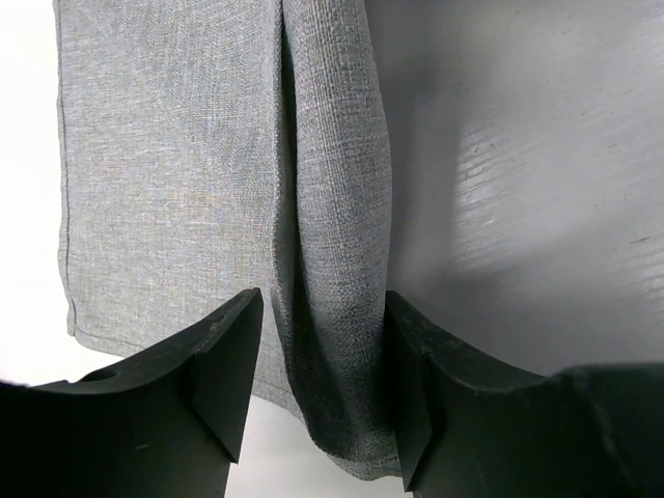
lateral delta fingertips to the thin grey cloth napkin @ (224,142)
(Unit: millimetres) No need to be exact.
left: 45
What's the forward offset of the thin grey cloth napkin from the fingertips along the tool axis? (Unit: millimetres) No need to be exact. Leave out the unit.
78
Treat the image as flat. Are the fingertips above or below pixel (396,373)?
above
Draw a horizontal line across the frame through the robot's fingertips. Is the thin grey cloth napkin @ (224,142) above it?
yes
